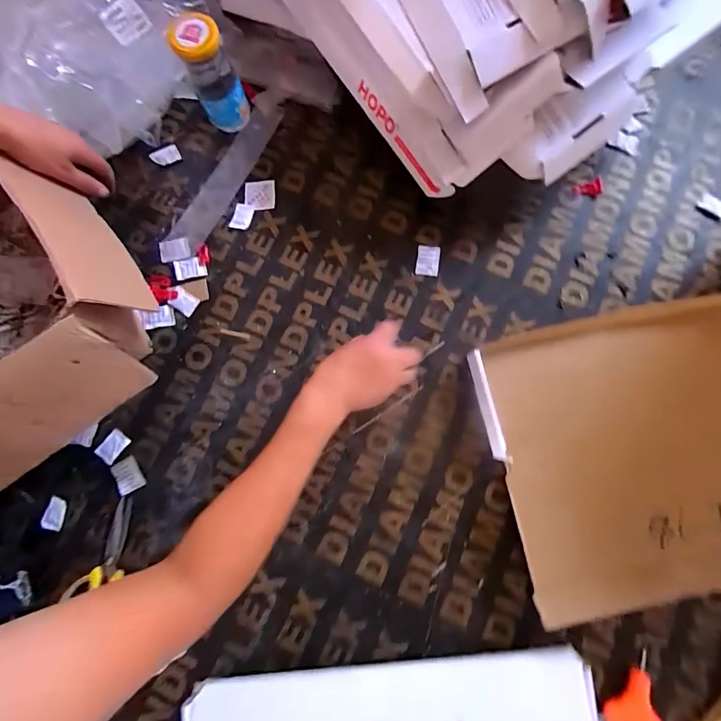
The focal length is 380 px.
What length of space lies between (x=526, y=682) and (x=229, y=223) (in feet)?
2.151

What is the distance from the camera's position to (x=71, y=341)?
376mm

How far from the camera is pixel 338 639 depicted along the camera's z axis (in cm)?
43.7

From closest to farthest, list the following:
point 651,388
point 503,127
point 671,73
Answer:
point 503,127, point 651,388, point 671,73

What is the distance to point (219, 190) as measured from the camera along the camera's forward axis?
0.553 m

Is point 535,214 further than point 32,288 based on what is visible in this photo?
Yes

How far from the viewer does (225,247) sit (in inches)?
21.27

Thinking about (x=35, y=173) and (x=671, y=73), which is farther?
(x=671, y=73)

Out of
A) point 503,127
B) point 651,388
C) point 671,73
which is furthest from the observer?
point 671,73

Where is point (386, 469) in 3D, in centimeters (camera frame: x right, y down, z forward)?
(3.3, 13.5, 47.0)

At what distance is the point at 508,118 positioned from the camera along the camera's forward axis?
421 mm

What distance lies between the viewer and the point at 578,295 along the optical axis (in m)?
0.493

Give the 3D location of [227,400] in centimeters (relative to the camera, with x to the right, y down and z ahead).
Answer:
(-17.2, 5.2, 49.9)

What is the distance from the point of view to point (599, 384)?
18.94 inches

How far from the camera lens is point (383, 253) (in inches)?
20.58

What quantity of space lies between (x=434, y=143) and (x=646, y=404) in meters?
0.424

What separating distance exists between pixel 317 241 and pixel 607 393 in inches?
17.09

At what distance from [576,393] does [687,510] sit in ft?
0.599

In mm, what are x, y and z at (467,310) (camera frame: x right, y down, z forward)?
(144, -67, 505)

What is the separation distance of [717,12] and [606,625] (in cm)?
70.6

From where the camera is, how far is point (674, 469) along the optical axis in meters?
0.461

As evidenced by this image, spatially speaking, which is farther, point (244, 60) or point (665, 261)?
point (244, 60)

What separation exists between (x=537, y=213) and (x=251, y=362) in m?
0.443
